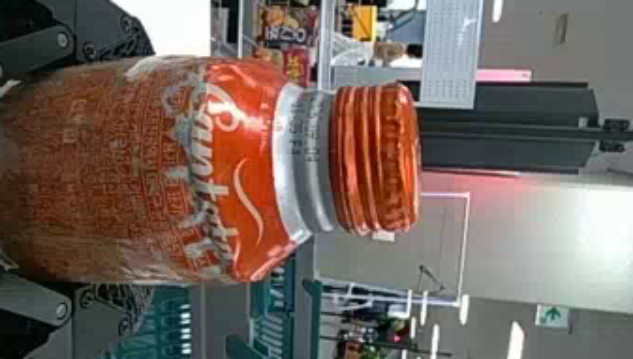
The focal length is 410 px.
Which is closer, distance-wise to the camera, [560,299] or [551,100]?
[551,100]

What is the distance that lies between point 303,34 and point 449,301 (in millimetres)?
1525

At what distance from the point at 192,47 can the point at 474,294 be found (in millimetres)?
2165

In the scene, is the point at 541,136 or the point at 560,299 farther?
the point at 560,299

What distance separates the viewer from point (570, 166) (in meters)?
1.517

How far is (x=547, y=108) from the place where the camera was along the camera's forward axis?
1.472 meters

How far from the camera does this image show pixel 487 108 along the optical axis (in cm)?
149.4

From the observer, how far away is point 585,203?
2.141 meters

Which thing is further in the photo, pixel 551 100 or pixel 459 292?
pixel 459 292

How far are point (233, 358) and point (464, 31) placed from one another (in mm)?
1433

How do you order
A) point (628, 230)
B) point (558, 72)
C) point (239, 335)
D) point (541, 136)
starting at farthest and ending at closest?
point (558, 72) → point (628, 230) → point (541, 136) → point (239, 335)

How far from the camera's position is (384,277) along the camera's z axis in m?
2.386

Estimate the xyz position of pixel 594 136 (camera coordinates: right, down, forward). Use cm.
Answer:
(94.9, -14.8, 138.7)

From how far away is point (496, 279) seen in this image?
2278 millimetres

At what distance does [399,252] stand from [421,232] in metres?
0.177

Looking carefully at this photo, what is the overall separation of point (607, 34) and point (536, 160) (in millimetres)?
2193

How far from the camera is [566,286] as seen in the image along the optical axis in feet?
7.283

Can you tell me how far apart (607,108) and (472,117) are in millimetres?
2065

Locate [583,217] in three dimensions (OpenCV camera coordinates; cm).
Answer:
(140.9, 19.9, 215.1)

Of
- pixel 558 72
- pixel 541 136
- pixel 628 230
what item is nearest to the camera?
pixel 541 136

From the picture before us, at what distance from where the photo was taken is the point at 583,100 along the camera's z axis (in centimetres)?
147.5

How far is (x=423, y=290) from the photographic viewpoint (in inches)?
91.81

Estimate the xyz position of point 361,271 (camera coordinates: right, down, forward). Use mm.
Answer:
(265, 542, 2407)
